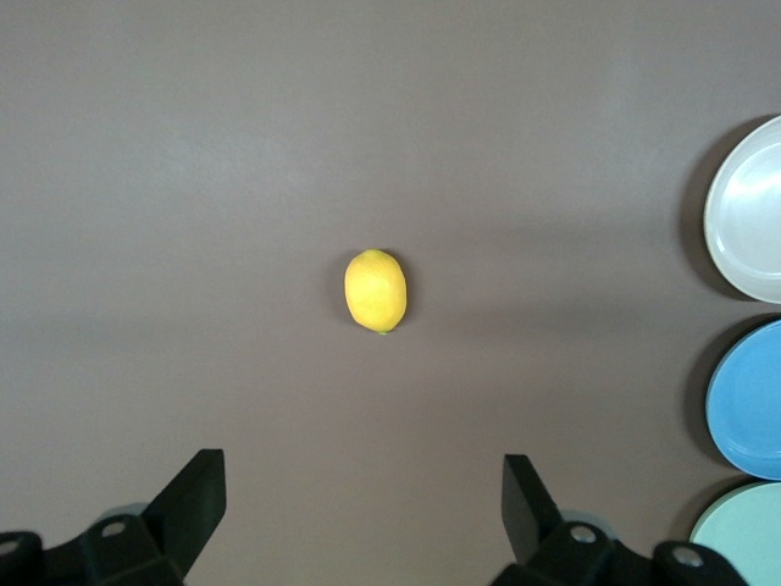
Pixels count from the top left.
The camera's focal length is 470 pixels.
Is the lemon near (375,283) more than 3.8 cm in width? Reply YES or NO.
YES
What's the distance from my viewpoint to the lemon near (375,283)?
46.0 cm
